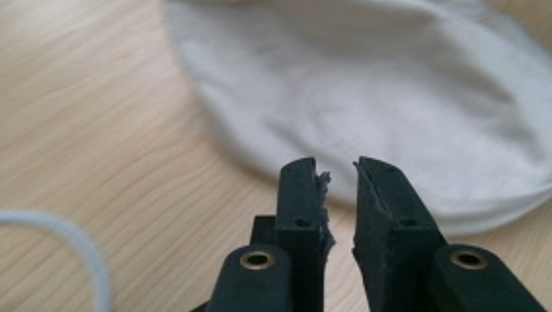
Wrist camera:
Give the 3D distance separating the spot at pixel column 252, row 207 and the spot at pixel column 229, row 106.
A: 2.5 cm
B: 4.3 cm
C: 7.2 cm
C
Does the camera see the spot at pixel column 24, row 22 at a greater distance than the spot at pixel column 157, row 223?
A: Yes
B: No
A
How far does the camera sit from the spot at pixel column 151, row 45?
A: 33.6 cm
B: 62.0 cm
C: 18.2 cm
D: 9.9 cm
A
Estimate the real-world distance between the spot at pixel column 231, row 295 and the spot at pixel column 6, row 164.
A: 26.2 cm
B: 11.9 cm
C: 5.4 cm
A
